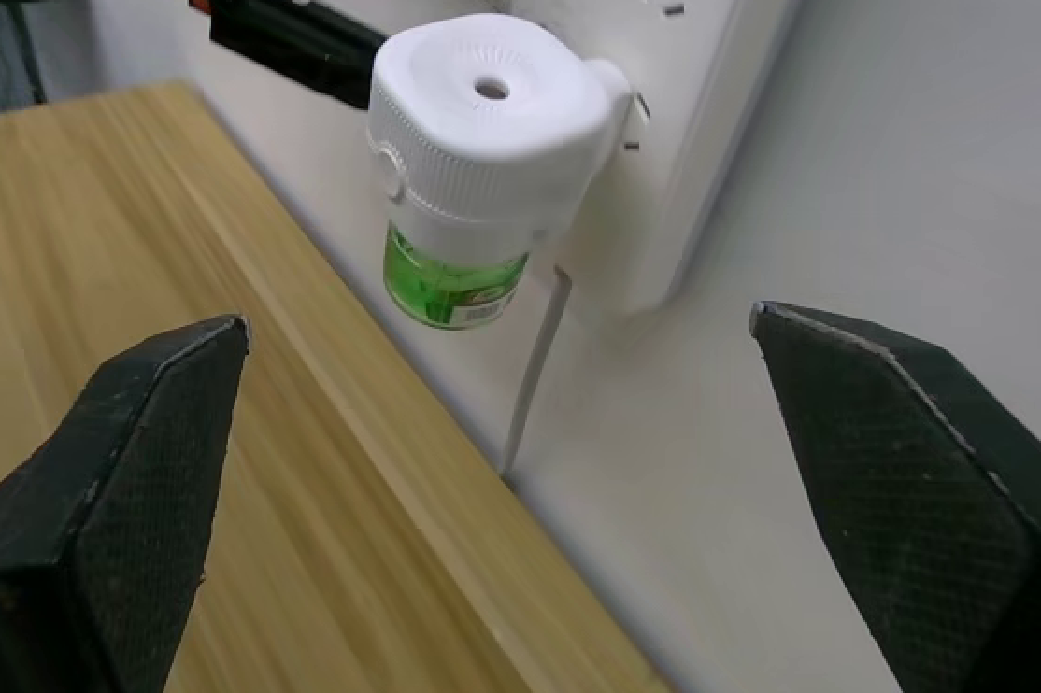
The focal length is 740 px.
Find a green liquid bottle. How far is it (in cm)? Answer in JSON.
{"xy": [445, 296], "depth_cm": 21.3}
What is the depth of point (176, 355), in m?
0.083
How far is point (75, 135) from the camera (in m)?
0.566
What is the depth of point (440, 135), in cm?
16.9
